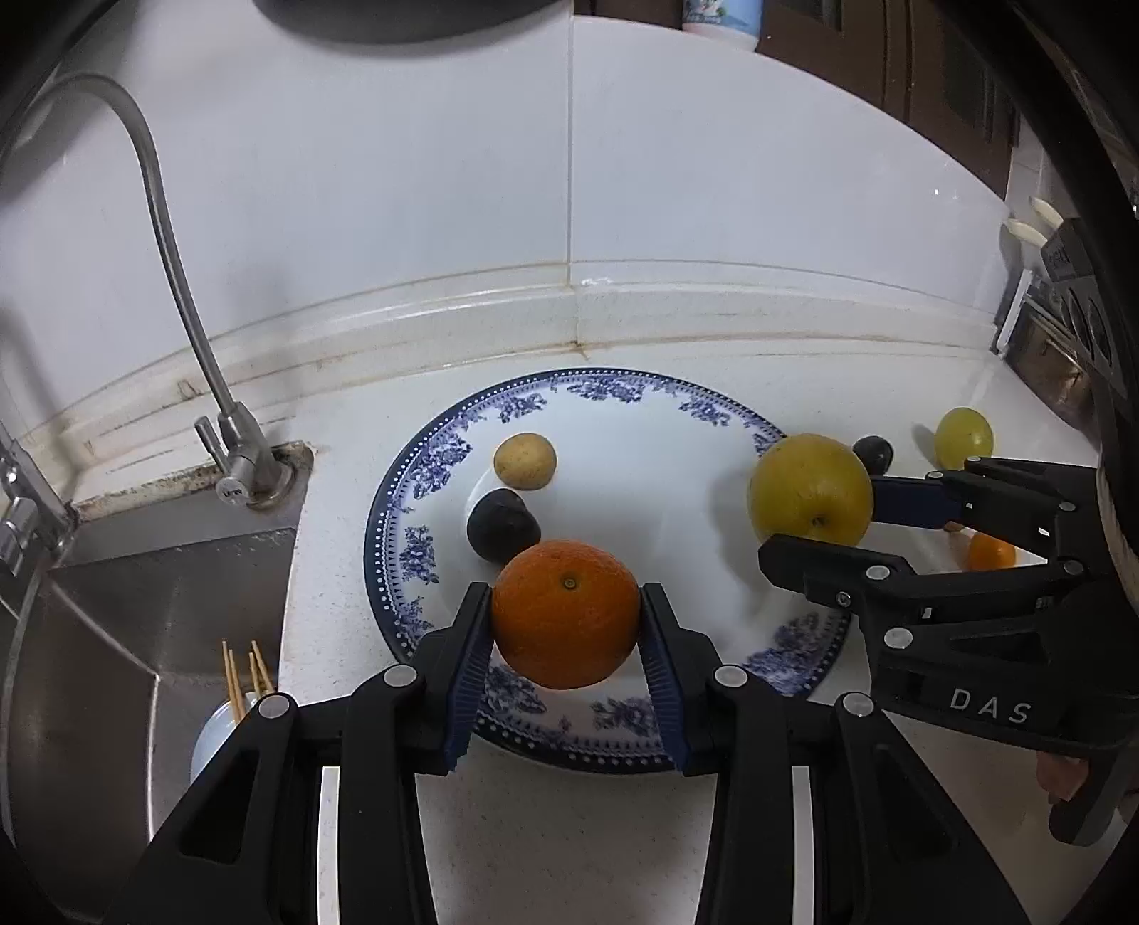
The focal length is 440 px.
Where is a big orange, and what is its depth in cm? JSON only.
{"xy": [563, 602], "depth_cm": 9.7}
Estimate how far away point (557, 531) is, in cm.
19.3
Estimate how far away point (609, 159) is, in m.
0.231
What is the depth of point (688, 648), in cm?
8.7
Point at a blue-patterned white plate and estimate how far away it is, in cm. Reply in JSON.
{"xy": [654, 454], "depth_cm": 22.8}
